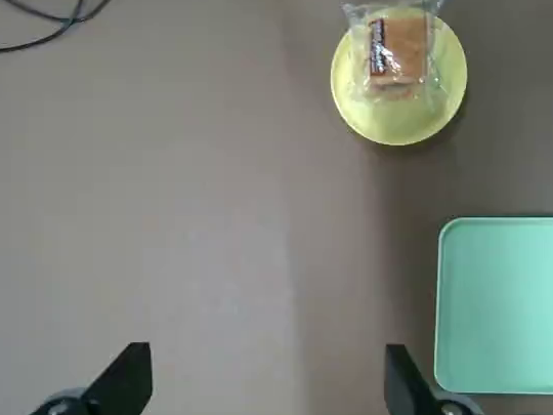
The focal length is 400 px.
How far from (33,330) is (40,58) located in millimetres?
424

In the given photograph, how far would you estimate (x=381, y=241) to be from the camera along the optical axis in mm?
580

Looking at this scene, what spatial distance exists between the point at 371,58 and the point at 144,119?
0.337 meters

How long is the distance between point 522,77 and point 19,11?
29.02 inches

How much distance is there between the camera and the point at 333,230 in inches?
23.07

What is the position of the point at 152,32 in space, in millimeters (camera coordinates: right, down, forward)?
(-181, -256, 594)

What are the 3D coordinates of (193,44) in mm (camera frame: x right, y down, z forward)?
(-121, -237, 589)

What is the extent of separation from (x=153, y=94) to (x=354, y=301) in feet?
1.412

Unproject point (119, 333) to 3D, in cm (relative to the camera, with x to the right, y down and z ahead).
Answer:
(-24.8, 20.0, 62.9)

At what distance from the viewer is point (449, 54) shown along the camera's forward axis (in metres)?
0.545

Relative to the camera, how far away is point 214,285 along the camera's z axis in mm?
609

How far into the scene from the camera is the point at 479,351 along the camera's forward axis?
57.1 centimetres

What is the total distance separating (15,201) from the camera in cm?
63.2

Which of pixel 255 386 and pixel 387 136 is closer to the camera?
pixel 387 136

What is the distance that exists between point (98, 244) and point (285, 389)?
1.206 feet

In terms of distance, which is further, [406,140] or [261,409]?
[261,409]

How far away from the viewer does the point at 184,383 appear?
62.4cm

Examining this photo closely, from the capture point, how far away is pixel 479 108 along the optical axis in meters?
0.555

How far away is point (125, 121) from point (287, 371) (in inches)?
17.84

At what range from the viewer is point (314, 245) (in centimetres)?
59.0

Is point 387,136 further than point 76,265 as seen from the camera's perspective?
No
